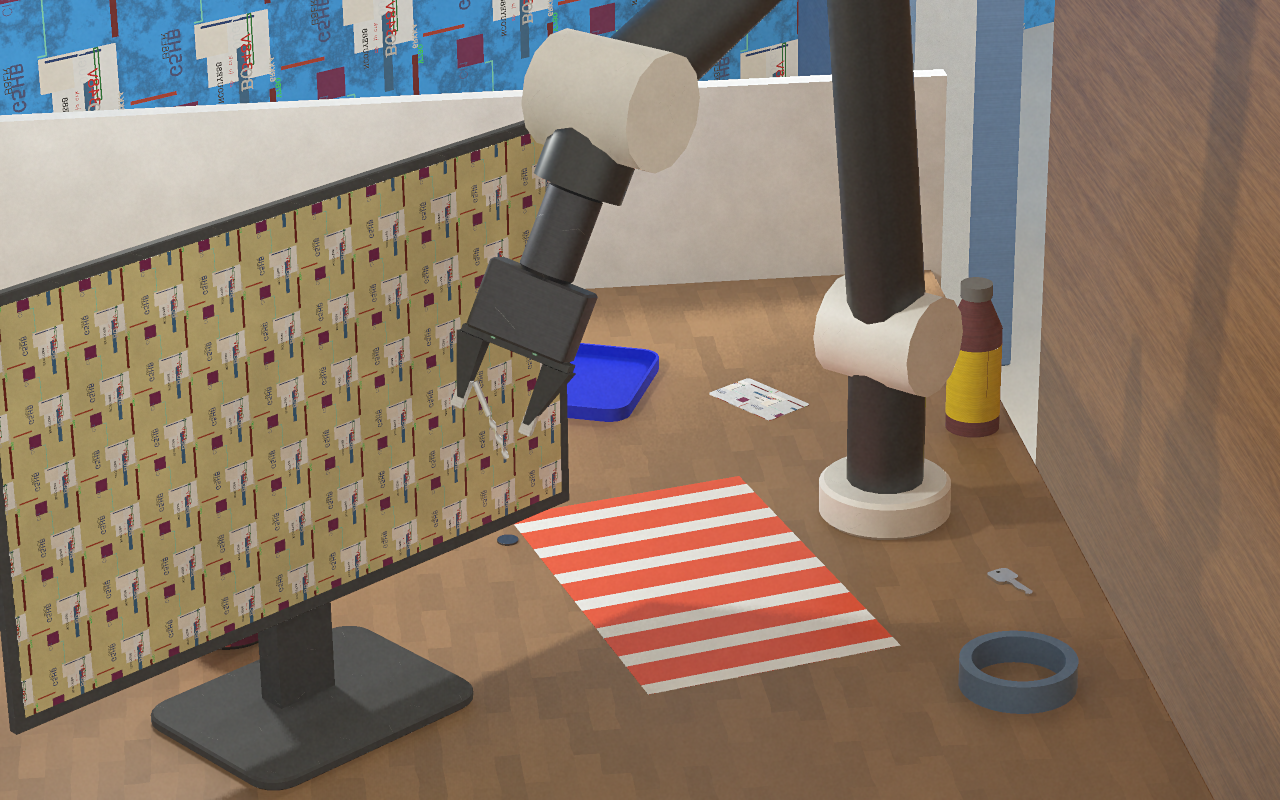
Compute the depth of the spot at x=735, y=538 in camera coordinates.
3.00 meters
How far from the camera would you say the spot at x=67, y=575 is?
2.50 meters
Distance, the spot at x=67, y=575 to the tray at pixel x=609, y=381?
0.91 meters
